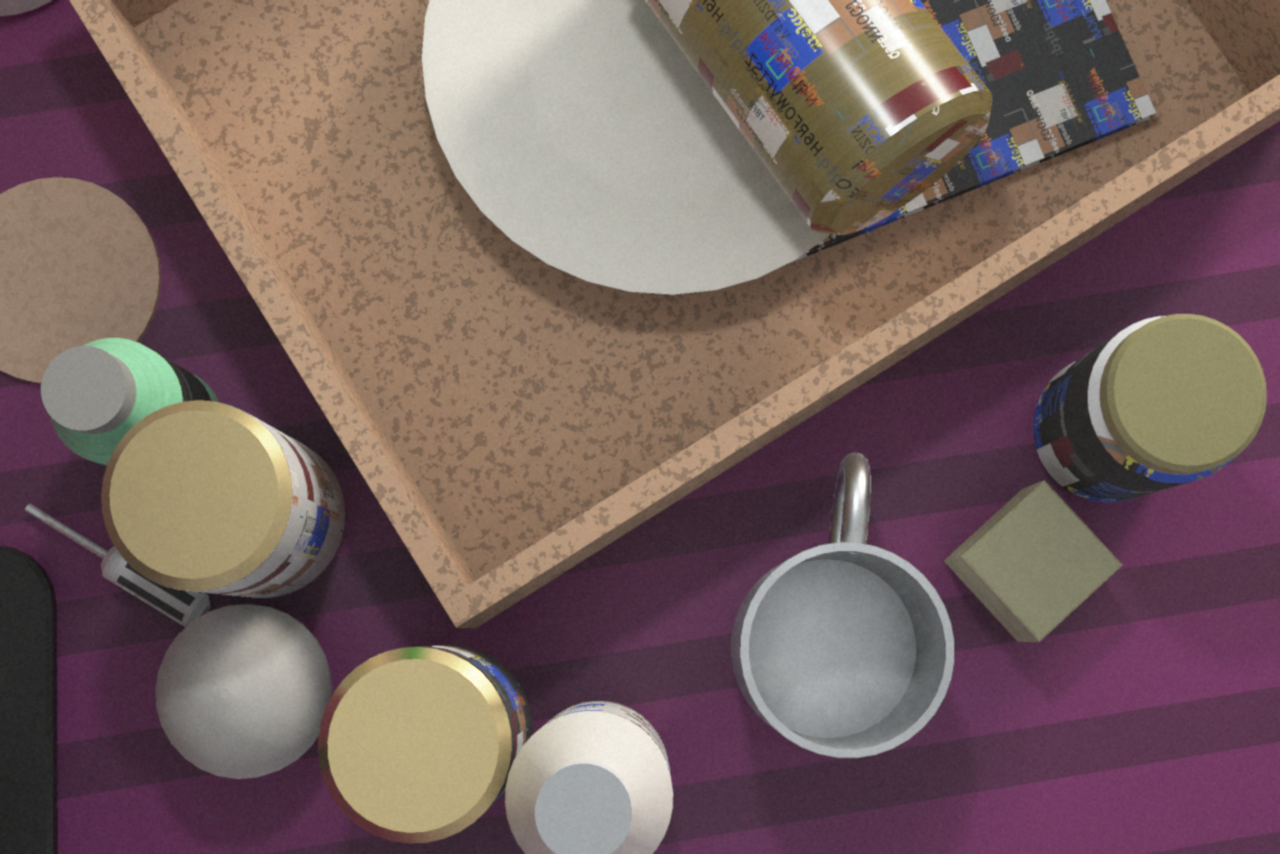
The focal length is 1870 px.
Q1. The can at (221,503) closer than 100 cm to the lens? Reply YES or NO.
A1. YES

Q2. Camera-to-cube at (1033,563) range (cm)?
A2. roughly 71.5 cm

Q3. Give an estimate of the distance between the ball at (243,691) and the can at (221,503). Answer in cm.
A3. roughly 8.6 cm

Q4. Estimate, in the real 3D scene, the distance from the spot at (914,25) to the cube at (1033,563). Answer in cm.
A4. roughly 20.8 cm

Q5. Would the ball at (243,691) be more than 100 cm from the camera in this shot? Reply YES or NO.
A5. NO

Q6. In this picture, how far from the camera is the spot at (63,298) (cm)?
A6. roughly 76.9 cm

